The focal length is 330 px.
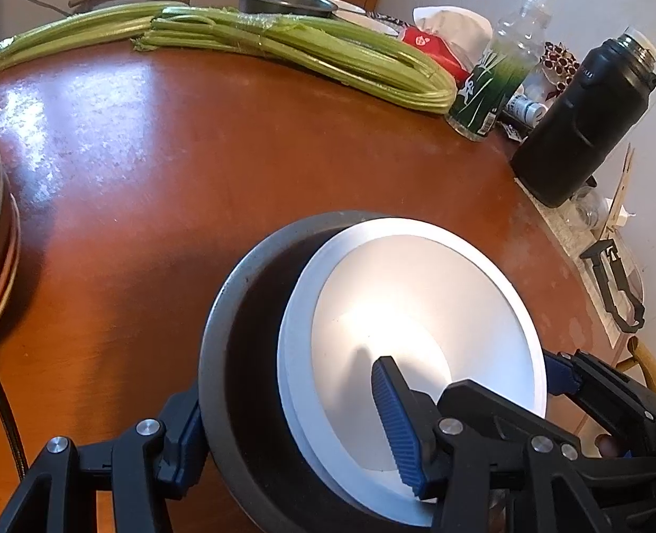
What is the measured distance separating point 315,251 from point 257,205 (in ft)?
0.348

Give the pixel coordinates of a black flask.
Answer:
(582,122)

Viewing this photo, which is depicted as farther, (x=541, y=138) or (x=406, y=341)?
(x=541, y=138)

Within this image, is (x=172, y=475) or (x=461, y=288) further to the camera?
(x=461, y=288)

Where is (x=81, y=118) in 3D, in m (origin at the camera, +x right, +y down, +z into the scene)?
(-0.210, -0.132, 0.199)

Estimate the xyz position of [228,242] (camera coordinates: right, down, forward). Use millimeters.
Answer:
(-57, -14, 182)

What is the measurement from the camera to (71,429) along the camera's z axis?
10.0 centimetres

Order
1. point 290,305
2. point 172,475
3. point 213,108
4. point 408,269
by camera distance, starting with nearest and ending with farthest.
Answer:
point 172,475 < point 290,305 < point 408,269 < point 213,108

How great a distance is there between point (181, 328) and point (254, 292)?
73mm

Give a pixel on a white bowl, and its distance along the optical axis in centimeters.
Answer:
[412, 291], 13.7 centimeters

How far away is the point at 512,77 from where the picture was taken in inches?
11.70

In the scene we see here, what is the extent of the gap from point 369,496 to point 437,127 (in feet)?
1.318

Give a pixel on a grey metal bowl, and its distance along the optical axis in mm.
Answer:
[248, 333], 92 mm

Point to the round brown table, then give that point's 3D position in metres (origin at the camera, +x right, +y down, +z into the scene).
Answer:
[201,164], at (-0.088, -0.073, 0.209)

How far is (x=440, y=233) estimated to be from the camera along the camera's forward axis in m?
0.125

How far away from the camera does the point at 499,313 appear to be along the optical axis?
0.410 feet

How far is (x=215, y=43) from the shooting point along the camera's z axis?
313 millimetres

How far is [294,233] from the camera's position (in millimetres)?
113

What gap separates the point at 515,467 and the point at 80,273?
8.11 inches

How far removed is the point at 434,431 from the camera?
2.96 inches

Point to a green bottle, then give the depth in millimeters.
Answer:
(492, 79), 311 millimeters

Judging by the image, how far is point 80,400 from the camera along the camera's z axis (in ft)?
0.356
